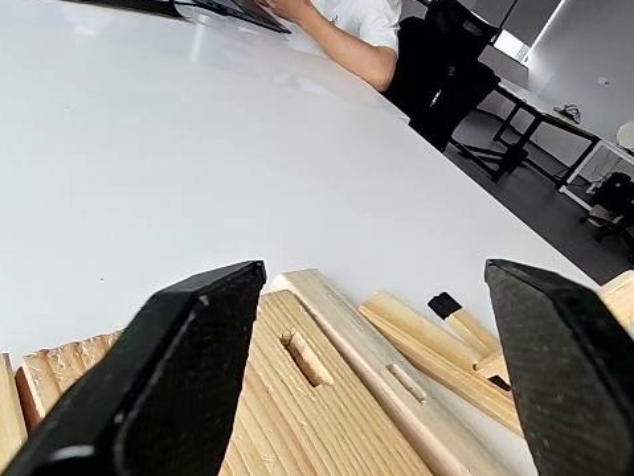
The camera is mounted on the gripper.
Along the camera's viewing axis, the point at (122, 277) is 258 mm out.
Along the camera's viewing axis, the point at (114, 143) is 362 mm out.
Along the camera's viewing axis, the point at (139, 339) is 66 mm out.
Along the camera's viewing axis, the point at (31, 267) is 241 mm out.
